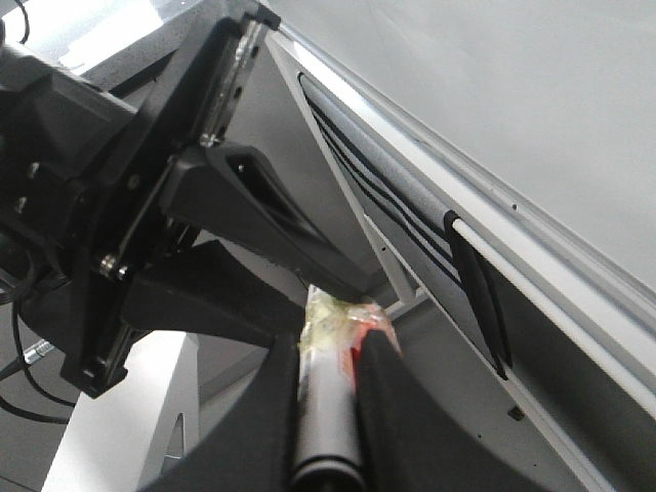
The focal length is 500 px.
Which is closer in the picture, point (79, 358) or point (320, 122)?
point (79, 358)

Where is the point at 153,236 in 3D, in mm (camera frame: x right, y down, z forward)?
(-65, 0, 182)

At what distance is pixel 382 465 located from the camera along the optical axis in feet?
0.231

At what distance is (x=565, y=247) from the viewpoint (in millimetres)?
249

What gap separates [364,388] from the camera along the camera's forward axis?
92 mm

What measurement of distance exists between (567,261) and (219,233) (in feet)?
0.665

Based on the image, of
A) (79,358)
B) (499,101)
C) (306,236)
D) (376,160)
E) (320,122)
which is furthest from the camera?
(320,122)

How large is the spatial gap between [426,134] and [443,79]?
79 mm

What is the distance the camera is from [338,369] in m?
0.097

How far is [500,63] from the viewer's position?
212 mm

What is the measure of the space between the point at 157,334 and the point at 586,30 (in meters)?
0.401

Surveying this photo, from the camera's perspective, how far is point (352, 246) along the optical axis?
1146 mm

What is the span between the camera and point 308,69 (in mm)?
601

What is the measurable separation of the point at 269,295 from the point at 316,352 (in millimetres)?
80

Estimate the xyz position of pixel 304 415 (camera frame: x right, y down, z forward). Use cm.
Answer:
(-0.5, 3.0, 8.5)

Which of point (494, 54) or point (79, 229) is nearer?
point (79, 229)

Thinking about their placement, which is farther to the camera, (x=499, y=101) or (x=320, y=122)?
(x=320, y=122)

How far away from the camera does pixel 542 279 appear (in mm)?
299

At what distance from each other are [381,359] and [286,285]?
11.4 centimetres

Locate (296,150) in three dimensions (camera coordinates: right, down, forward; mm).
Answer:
(-67, -162, 951)

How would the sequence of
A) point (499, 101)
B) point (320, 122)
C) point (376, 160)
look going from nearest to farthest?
point (499, 101) → point (376, 160) → point (320, 122)

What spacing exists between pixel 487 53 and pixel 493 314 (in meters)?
0.366

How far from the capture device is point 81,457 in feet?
1.402
